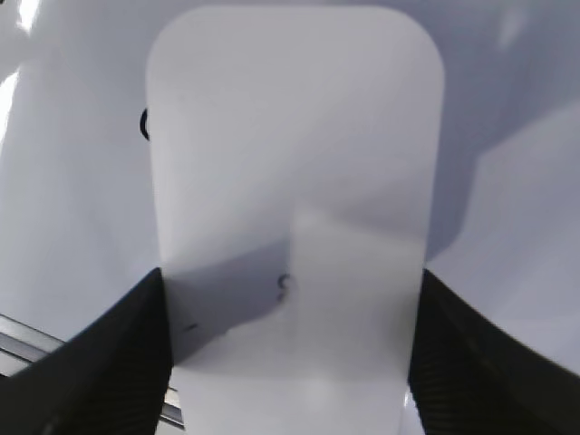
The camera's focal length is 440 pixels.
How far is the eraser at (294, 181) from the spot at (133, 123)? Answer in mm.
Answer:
roughly 105 mm
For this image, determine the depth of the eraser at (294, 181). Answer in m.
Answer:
The depth is 0.092 m.
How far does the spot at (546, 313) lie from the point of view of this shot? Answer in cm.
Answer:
The camera is 18.9 cm from the spot at (546, 313).
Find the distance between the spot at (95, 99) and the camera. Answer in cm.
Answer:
That's 17.1 cm.
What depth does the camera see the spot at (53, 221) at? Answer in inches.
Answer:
Roughly 7.8 in from the viewpoint.
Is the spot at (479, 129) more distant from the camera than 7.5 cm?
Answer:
yep
